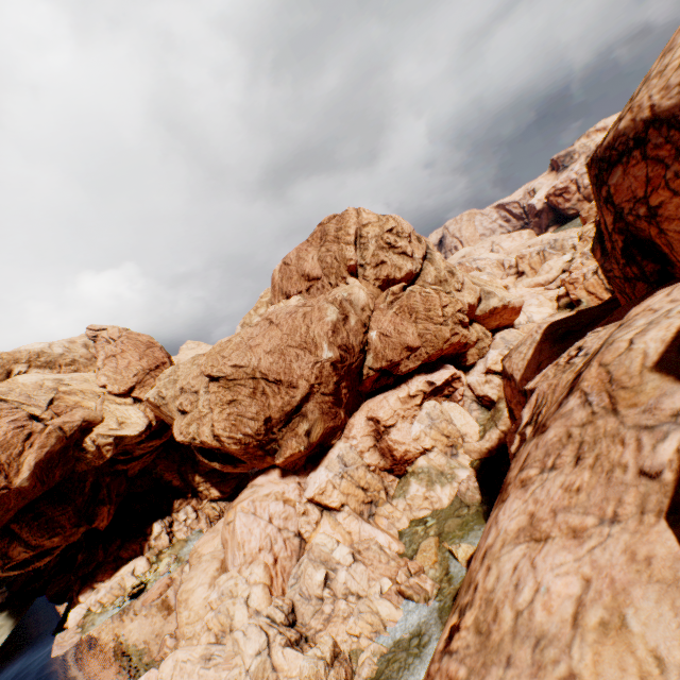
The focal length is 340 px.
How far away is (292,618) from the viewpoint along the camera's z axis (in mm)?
26031

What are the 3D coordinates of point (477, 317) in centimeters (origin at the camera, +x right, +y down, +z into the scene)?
(1820, -302, 4497)

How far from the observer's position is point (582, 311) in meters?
21.7

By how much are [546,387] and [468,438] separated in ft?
106

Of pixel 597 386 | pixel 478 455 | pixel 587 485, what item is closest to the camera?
pixel 587 485

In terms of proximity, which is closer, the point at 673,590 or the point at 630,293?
the point at 673,590

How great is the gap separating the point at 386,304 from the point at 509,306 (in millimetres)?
16479

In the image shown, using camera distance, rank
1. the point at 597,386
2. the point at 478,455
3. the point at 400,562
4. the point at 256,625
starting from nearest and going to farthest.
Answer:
the point at 597,386, the point at 256,625, the point at 400,562, the point at 478,455

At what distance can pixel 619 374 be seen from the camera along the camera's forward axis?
6926 mm

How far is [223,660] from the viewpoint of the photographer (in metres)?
22.5

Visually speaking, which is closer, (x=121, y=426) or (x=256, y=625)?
(x=256, y=625)

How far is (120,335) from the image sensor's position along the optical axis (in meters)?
59.9

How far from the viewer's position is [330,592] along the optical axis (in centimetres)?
2694

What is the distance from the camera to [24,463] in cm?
3797

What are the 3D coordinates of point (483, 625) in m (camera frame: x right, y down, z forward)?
(2.40, 4.76, 5.68)

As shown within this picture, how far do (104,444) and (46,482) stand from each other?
7212 millimetres

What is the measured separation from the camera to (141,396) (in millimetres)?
52969

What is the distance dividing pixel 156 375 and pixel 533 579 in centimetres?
6175

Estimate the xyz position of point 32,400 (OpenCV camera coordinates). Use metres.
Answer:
(-40.26, 7.86, 44.50)

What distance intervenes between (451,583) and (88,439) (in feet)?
153

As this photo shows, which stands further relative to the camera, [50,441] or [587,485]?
[50,441]

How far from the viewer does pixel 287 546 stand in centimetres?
3150

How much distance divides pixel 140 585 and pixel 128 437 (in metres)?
22.1
